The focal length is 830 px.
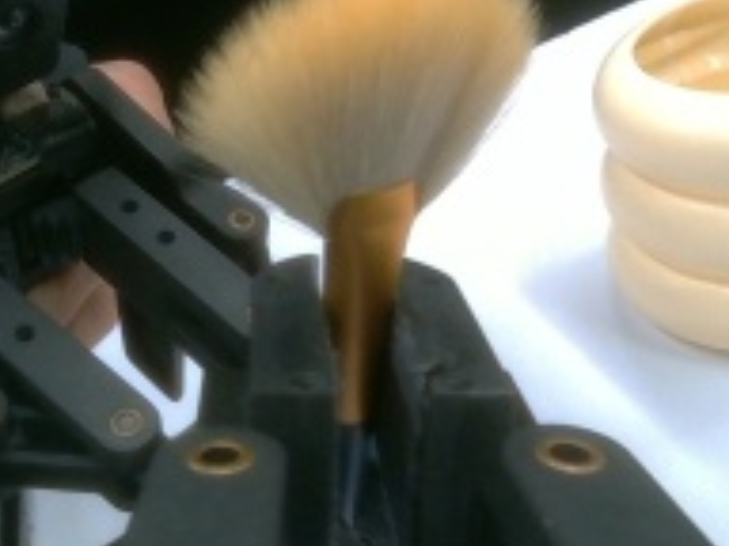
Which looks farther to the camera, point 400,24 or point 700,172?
point 700,172

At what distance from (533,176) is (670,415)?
0.158 meters

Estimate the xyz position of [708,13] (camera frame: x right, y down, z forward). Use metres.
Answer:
(0.120, -0.092, 0.307)

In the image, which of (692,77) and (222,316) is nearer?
(222,316)

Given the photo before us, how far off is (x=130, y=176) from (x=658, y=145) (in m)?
0.174

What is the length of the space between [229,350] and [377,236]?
6.1 centimetres

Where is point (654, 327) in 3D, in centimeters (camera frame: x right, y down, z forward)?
(10.5, 2.0, 31.7)

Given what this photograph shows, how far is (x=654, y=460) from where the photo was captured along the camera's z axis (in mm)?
273

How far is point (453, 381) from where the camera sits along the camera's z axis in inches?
3.11

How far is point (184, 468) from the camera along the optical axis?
67mm

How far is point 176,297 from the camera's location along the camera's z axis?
144 millimetres

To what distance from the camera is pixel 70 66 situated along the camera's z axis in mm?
164

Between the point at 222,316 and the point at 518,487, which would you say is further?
the point at 222,316

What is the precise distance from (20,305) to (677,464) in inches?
8.49

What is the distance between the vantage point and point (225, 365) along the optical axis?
5.61 inches

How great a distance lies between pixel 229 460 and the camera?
7.0 cm

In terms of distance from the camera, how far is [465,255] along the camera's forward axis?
14.75 inches
